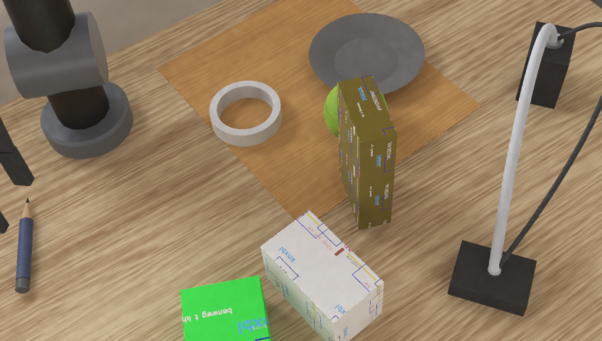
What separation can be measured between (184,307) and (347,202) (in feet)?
0.81

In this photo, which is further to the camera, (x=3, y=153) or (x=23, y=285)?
(x=23, y=285)

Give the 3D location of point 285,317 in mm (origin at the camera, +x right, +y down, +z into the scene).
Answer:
(-18, 166, 819)

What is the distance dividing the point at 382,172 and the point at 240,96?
0.975ft

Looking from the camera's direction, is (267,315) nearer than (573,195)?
Yes

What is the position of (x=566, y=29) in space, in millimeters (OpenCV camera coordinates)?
(341, -181, 936)

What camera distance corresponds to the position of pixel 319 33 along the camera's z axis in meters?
1.05

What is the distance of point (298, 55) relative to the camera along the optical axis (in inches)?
41.55

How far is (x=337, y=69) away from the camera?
3.378 ft

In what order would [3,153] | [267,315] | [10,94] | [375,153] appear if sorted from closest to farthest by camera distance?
[3,153], [375,153], [267,315], [10,94]

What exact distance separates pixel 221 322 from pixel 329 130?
0.32 m

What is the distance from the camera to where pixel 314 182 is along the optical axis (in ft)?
3.03

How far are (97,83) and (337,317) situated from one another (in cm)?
41.0

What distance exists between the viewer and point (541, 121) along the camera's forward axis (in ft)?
3.15

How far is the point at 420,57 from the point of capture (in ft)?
3.32

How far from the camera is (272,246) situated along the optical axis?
78.5cm

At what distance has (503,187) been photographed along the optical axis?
0.79 metres

